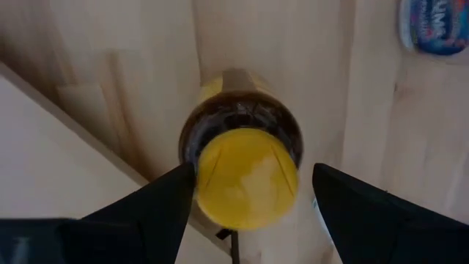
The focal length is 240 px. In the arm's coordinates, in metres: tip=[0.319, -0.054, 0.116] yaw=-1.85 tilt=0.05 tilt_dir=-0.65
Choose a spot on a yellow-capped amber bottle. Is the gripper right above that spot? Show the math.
Yellow-capped amber bottle: pixel (245, 176)
Where the gripper would land: (258, 175)
Error right in the picture ≈ -0.006 m
Error up in the picture ≈ 0.006 m
Picture right, in the arm's axes = (cos(yaw), sin(yaw)) = (cos(-1.85), sin(-1.85)) = (-0.276, -0.961)
Picture up, in the arm's axes = (-sin(yaw), cos(yaw)) = (0.961, -0.276)
Move = error right × picture right + error up × picture up = -0.006 × (-0.276, -0.961) + 0.006 × (0.961, -0.276) = (0.007, 0.004) m
Goal = tip + move = (0.319, -0.054) + (0.007, 0.004) = (0.326, -0.050) m
Length of the move = √(0.007² + 0.004²) = 0.008 m
Lined up (within 0.02 m)? 0.008 < 0.02, so yes
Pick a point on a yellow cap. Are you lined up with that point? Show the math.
Yellow cap: pixel (212, 180)
Where the gripper would land: (258, 175)
Error right in the picture ≈ -0.020 m
Error up in the picture ≈ 0.004 m
Picture right, in the arm's axes = (cos(yaw), sin(yaw)) = (cos(-1.85), sin(-1.85)) = (-0.276, -0.961)
Picture up, in the arm's axes = (-sin(yaw), cos(yaw)) = (0.961, -0.276)
Move = error right × picture right + error up × picture up = -0.020 × (-0.276, -0.961) + 0.004 × (0.961, -0.276) = (0.009, 0.018) m
Goal = tip + move = (0.319, -0.054) + (0.009, 0.018) = (0.328, -0.036) m
Length of the move = √(0.009² + 0.018²) = 0.02012 m
Lined up (within 0.02 m)? 0.02012 ≥ 0.02, so no
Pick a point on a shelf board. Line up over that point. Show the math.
Shelf board: pixel (44, 147)
Where the gripper would land: (258, 175)
Error right in the picture ≈ -0.164 m
Error up in the picture ≈ -0.014 m (measured in the arm's xy plane; from this camera angle, the point appears above the landing spot)
Picture right, in the arm's axes = (cos(yaw), sin(yaw)) = (cos(-1.85), sin(-1.85)) = (-0.276, -0.961)
Picture up, in the arm's axes = (-sin(yaw), cos(yaw)) = (0.961, -0.276)
Move = error right × picture right + error up × picture up = -0.164 × (-0.276, -0.961) + (-0.014) × (0.961, -0.276) = (0.032, 0.161) m
Goal = tip + move = (0.319, -0.054) + (0.032, 0.161) = (0.351, 0.107) m
Length of the move = √(0.032² + 0.161²) = 0.164 m
Lined up before moving (within 0.02 m)? 0.164 ≥ 0.02, so no
